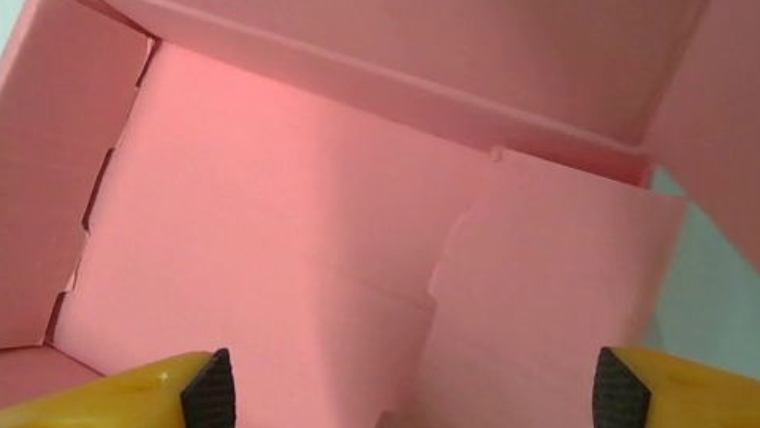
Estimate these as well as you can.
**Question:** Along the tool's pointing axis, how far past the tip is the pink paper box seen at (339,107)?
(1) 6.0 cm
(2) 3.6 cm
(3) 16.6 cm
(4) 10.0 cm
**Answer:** (4)

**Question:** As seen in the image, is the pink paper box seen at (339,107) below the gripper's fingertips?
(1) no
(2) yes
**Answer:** (1)

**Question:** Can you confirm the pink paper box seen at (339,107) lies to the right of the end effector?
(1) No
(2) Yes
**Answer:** (1)

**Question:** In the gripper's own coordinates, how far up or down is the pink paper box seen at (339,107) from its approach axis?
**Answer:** Up 0.4 cm.

